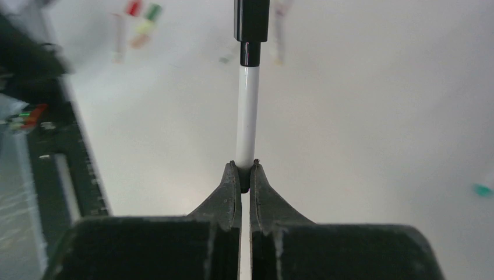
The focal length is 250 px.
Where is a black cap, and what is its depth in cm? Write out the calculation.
Location: (251, 20)
Edge pixels: (234, 21), (268, 21)
Size in the image = 268 - 234 = 34 px
True size ~ 1.4 cm
Distance = focal length * true size / size in the image = 250 * 1.4 / 34 = 10.3 cm
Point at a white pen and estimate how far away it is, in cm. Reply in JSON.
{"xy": [247, 116], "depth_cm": 11.9}
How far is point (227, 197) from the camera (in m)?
0.093
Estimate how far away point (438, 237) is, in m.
0.237
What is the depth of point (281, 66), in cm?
34.2
